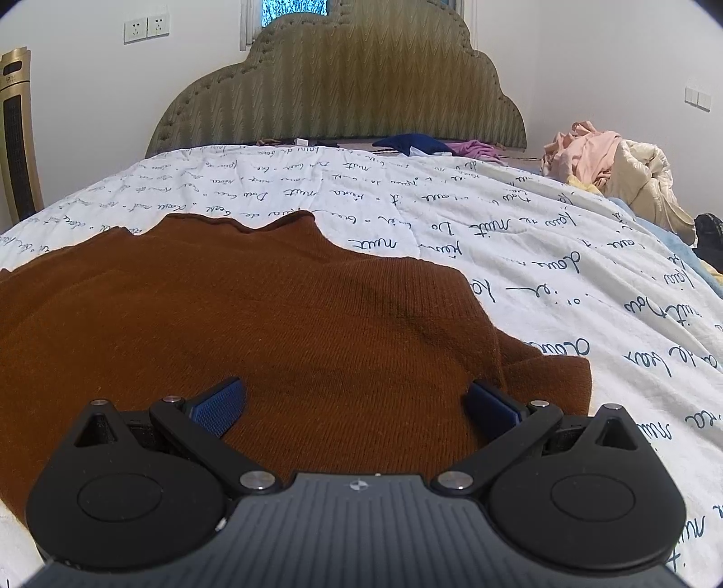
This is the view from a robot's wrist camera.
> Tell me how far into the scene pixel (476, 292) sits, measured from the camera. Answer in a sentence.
From the viewpoint of this photo, pixel (476, 292) is 23.2 centimetres away.
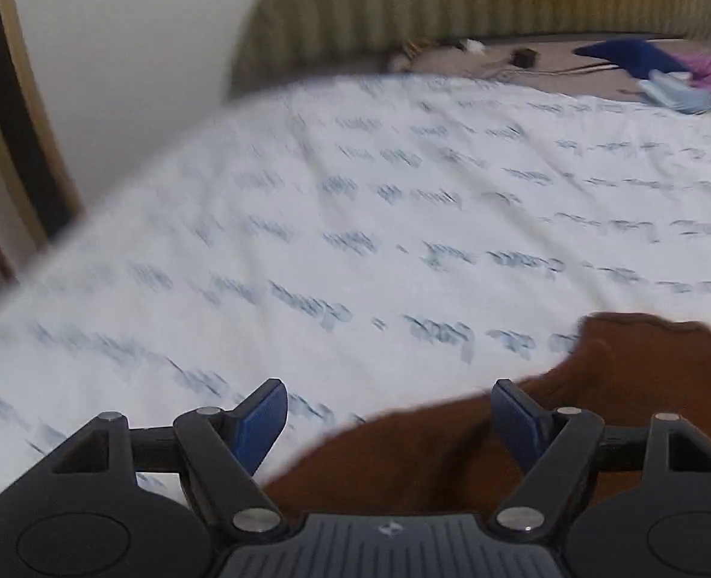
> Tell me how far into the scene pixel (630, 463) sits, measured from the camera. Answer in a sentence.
From the viewpoint of this photo, pixel (630, 463) is 8.2 centimetres away.
